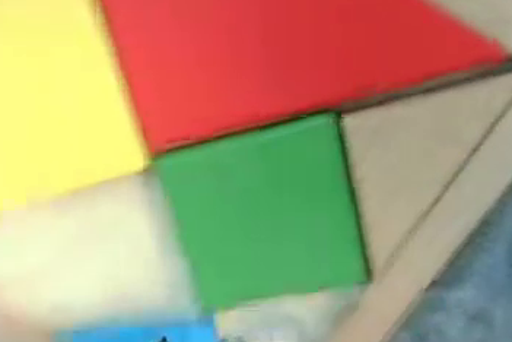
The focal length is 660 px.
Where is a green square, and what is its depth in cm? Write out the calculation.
Position in the image: (261, 206)
Edges: (177, 231), (354, 196)
Span in the image = √((354 - 177)² + (231 - 196)²) = 180 px
Actual span ≈ 3.6 cm
Depth = focal length × actual span / span in the image = 660 × 3.6 / 180 = 13.2 cm
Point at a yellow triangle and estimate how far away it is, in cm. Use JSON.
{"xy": [8, 82], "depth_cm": 12.6}
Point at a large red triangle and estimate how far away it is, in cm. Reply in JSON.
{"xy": [261, 8], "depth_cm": 11.7}
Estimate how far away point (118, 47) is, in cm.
12.2
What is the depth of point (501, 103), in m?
0.12
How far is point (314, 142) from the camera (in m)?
0.12
